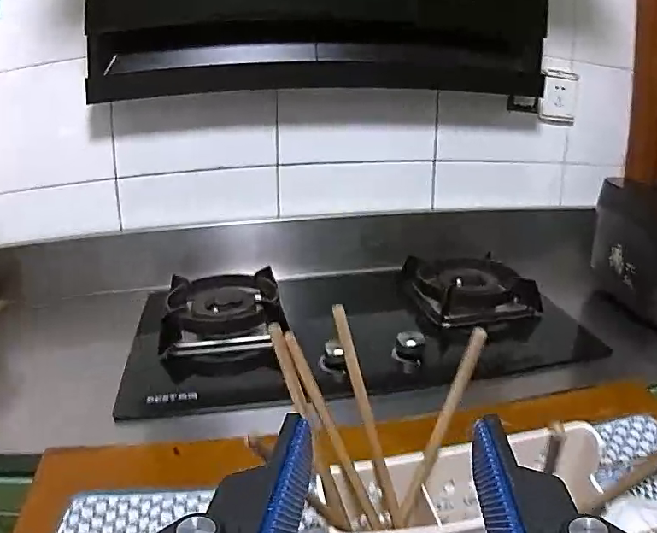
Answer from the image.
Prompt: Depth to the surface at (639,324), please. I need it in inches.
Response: The surface at (639,324) sits about 32.8 inches away.

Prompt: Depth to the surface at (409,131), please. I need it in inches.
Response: The surface at (409,131) sits about 41.5 inches away.

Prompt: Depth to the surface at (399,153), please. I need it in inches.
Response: The surface at (399,153) sits about 42.1 inches away.

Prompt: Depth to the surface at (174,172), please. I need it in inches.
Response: The surface at (174,172) sits about 39.6 inches away.

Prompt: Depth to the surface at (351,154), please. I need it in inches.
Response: The surface at (351,154) sits about 41.5 inches away.

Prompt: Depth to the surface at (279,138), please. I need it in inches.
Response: The surface at (279,138) sits about 40.1 inches away.

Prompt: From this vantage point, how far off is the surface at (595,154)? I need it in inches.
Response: 44.8 inches, roughly.

